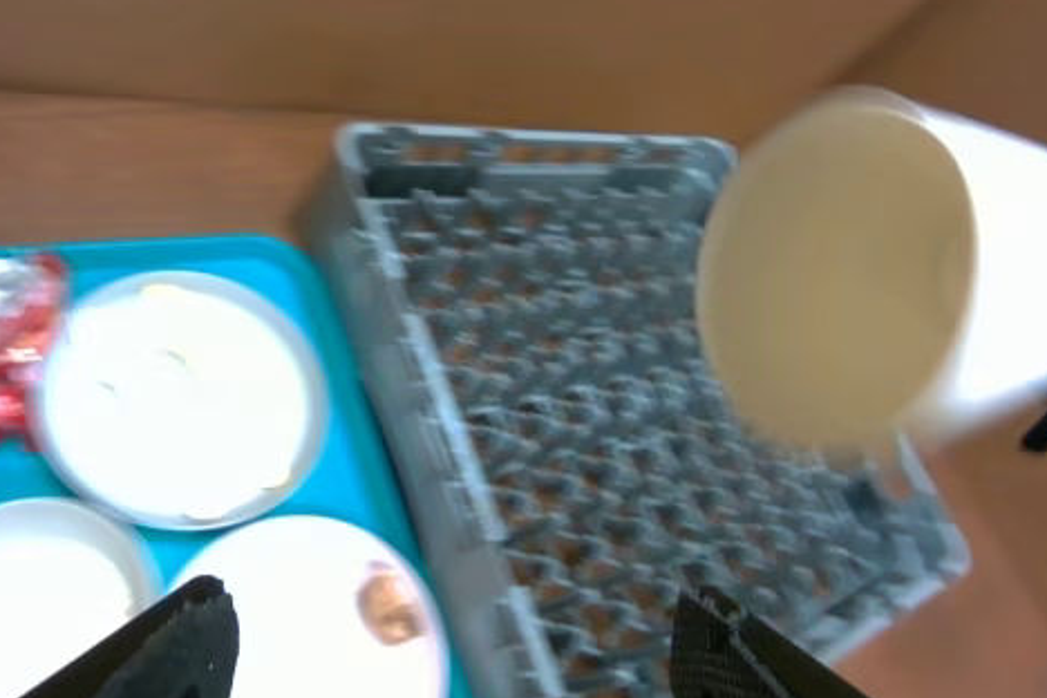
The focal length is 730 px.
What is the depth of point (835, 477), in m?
0.750
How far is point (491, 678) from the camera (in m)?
0.464
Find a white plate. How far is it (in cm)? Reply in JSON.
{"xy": [182, 412], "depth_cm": 49.1}
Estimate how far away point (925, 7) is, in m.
0.873
